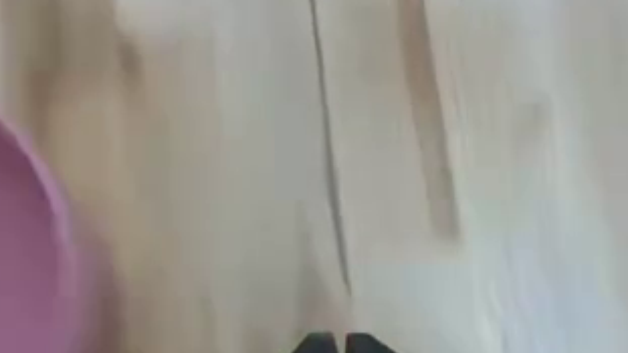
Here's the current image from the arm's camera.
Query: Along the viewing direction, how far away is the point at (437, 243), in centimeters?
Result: ~24.4 cm
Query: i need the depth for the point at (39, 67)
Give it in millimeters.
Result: ~292 mm
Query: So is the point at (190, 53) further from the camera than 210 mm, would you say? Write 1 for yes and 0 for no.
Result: 1
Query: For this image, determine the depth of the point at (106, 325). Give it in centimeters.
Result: ~25.2 cm
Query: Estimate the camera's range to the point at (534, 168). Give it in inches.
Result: ~9.8 in
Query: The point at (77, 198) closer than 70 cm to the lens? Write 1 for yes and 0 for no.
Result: 1
